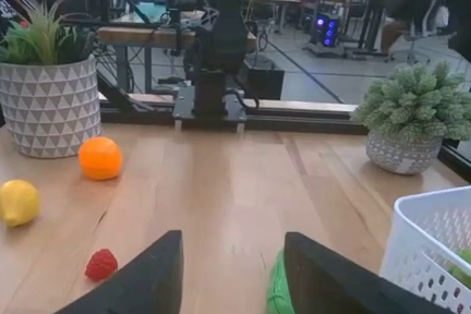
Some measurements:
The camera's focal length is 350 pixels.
<question>Someone directly behind the camera, looking where it looks, wants to face the red toy raspberry. Should they turn left or right?</question>
<answer>left</answer>
<question>Which direction in the camera image, left or right, would you advise sending the gripper so it ends up farther from the red toy raspberry?</question>
<answer>right</answer>
<question>If the camera had to face the patterned plant pot near [47, 94] squarely, which way would it rotate, left or right?</question>
<answer>left</answer>
